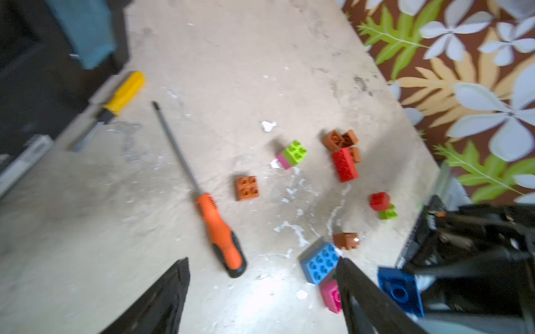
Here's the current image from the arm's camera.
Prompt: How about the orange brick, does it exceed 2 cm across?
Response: yes

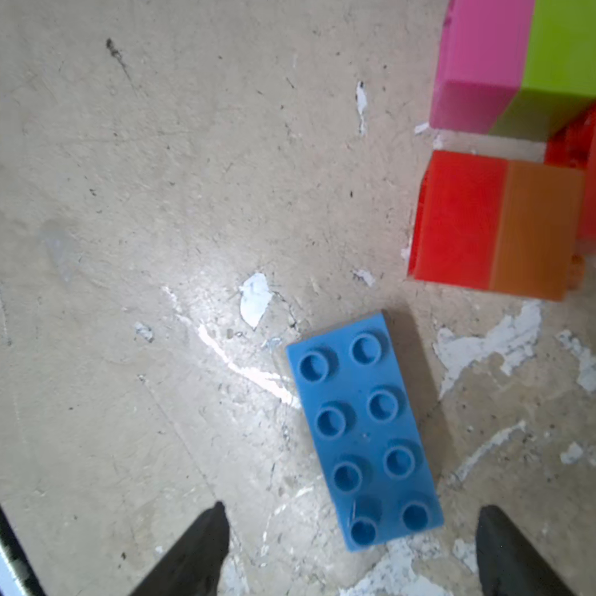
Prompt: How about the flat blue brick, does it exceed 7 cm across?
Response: no

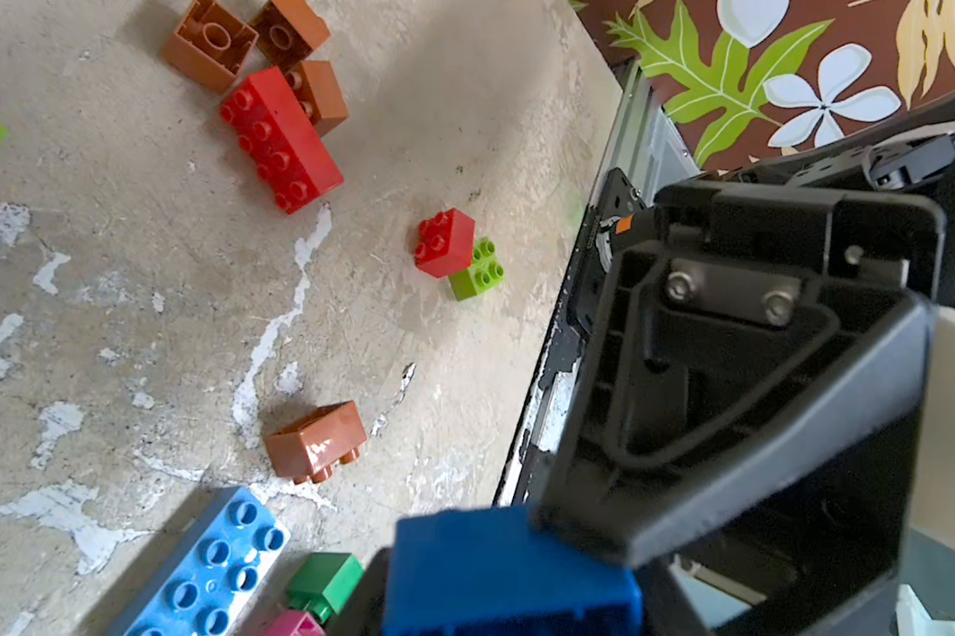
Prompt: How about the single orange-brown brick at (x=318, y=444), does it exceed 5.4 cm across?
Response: no

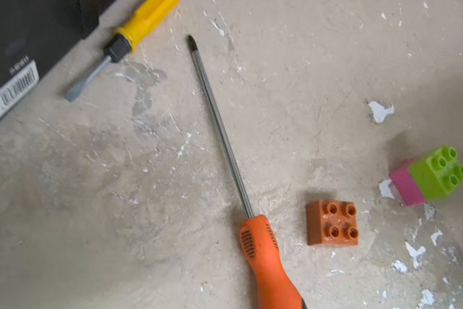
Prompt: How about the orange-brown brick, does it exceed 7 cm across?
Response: no

